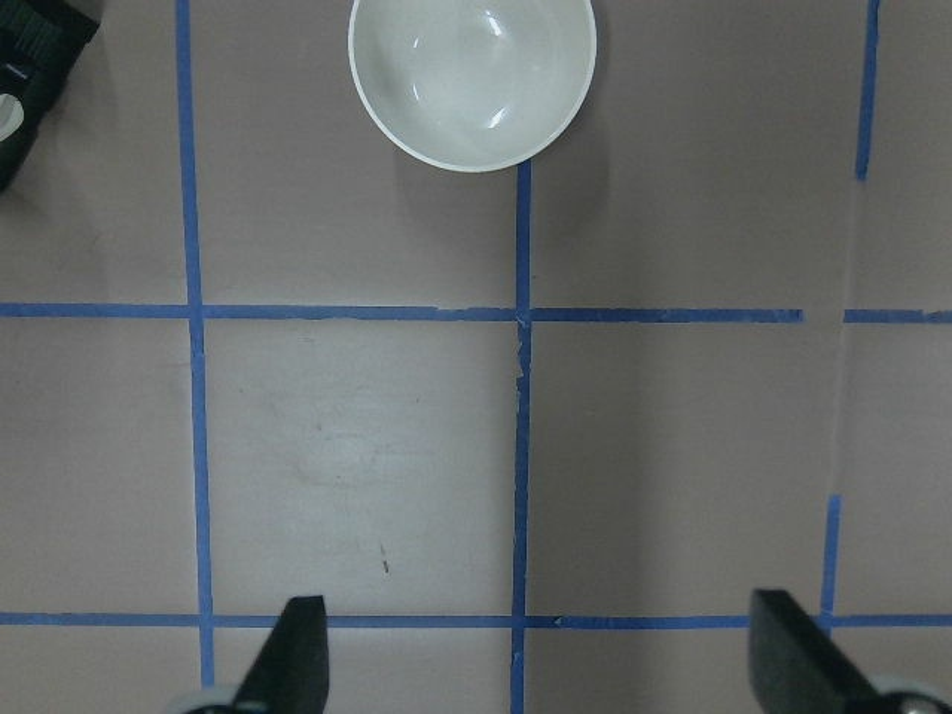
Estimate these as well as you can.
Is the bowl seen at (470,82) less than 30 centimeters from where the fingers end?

nope

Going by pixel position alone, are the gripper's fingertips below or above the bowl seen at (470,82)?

below

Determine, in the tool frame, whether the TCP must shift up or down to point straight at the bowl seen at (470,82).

up

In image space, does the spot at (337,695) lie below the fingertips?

yep

